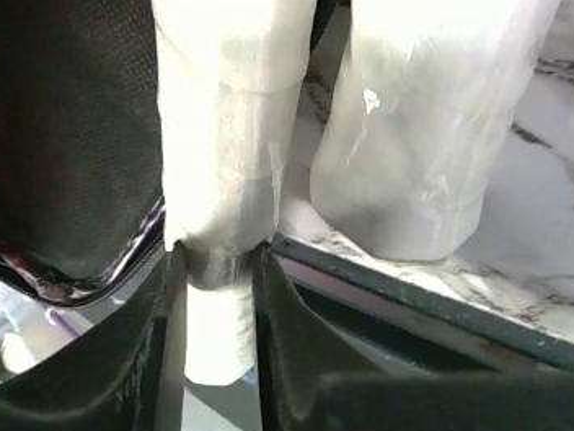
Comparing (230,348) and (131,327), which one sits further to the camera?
(230,348)

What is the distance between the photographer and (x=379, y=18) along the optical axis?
94mm

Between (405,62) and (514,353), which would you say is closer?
(405,62)

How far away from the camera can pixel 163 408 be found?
0.099 meters

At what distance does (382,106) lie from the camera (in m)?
0.103

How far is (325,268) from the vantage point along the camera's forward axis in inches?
7.64

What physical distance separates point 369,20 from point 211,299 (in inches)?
3.29

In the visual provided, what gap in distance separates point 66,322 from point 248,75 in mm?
426

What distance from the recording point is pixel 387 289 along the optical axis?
0.600 ft

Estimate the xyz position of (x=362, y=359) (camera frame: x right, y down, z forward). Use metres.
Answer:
(0.010, 0.019, 0.088)

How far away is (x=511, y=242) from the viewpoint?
128mm

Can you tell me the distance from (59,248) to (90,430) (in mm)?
161

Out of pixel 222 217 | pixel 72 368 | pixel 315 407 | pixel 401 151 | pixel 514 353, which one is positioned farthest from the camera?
pixel 514 353

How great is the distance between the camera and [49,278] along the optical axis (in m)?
0.215

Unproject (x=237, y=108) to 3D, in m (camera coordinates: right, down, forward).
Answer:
(-0.009, -0.019, 0.116)

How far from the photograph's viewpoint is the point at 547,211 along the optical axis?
11.7 cm

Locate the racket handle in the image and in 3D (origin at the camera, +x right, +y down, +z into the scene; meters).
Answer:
(229, 35), at (-0.010, -0.030, 0.105)

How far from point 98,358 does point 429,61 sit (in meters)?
0.062
